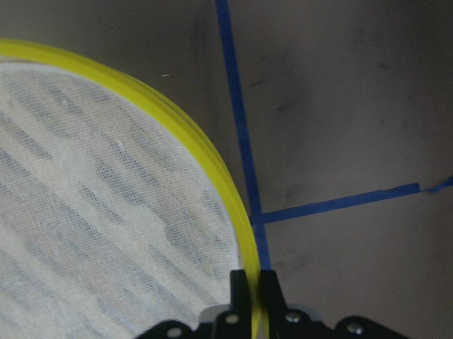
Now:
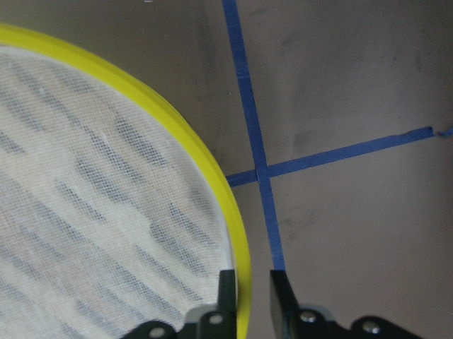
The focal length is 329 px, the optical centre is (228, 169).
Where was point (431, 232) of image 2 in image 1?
[419, 280]
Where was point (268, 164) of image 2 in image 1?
[263, 212]
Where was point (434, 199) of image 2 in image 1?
[421, 250]
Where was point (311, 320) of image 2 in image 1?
on the gripper
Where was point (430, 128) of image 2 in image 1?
[417, 184]
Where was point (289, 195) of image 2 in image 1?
[282, 240]
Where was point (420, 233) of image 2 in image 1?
[408, 280]
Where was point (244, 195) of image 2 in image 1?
hidden
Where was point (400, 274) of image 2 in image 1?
[388, 317]
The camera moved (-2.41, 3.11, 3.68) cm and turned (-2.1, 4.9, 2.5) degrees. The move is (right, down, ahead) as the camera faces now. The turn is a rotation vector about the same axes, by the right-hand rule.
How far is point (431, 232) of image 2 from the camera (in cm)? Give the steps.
In image 1: (419, 280)
Lens distortion: small
Without the rotation = (419, 280) rotated by (2.1, -4.9, -2.5) degrees = (385, 255)
Disparity in x = 385 - 431 = -46 px
Pixels from centre = 385 - 228 = 157 px
Depth = (focal length * move right - pixels from centre * move ahead) / disparity = (329 * (-2.41) - 157 * 3.68) / (-46) = (-792.89 - 577.76) / (-46) = -1370.65 / (-46) = 29.8 cm
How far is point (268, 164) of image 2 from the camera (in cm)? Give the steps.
In image 1: (263, 212)
Lens distortion: small
Without the rotation = (263, 212) rotated by (2.1, -4.9, -2.5) degrees = (236, 199)
Disparity in y = 199 - 164 = 35 px
Pixels from centre = 199 - 169 = 30 px
Depth = (focal length * move down - pixels from centre * move ahead) / disparity = (329 * 3.11 - 30 * 3.68) / 35 = (1023.19 - 110.4) / 35 = 912.79 / 35 = 26.1 cm
